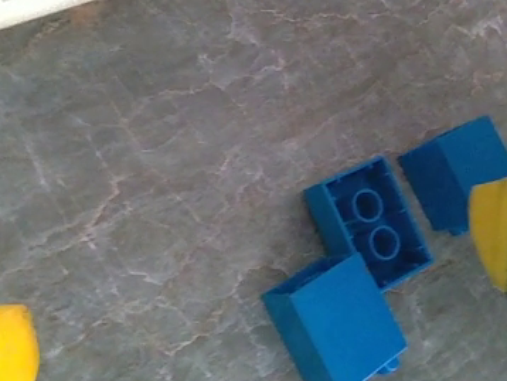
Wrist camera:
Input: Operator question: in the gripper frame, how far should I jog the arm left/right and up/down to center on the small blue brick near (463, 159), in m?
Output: 0.072 meters right, then 0.040 meters down.
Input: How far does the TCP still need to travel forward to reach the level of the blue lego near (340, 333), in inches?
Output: 2.9 inches.
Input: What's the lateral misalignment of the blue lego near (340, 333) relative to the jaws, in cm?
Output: 1.8 centimeters right.
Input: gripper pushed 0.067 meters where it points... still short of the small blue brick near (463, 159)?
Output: Yes.
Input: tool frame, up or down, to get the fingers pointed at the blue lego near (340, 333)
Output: Down.
